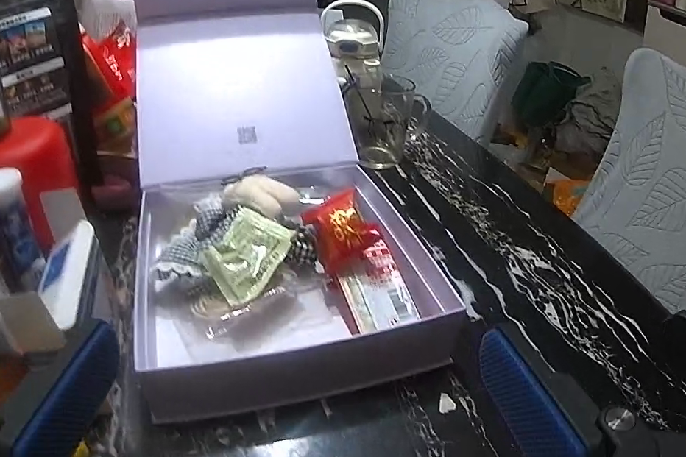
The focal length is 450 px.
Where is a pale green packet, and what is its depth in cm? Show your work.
Pixel: (242, 262)
Opposite edges: (218, 286), (277, 223)
Span in pixels = sqrt((277 - 218)^2 + (286 - 223)^2) = 86 px
Actual span: about 7.1 cm
Distance = focal length * actual span / span in pixels = 450 * 7.1 / 86 = 37.2 cm
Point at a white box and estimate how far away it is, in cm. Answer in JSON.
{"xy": [233, 59], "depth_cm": 48.9}
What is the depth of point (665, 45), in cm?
122.6
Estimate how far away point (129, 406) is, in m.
0.278
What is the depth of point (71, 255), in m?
0.283
